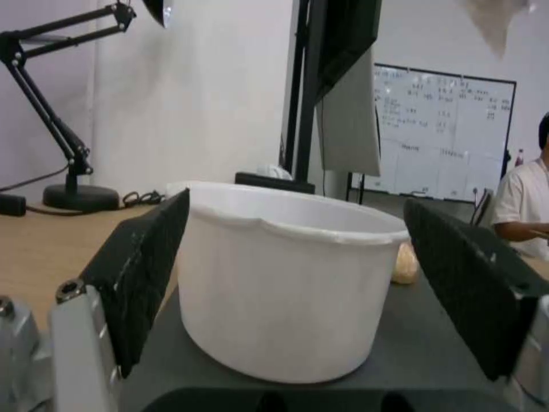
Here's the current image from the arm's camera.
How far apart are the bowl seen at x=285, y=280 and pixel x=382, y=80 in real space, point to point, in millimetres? Looks like 2962 millimetres.
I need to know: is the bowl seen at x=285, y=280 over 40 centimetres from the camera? No
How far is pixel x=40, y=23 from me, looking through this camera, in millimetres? About 727 millimetres.
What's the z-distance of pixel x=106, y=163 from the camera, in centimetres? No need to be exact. Roughly 80 centimetres from the viewpoint.
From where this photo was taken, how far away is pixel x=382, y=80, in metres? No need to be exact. The camera is 2.76 metres from pixel x=382, y=80.
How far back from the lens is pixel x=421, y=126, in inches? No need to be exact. The depth is 111 inches.
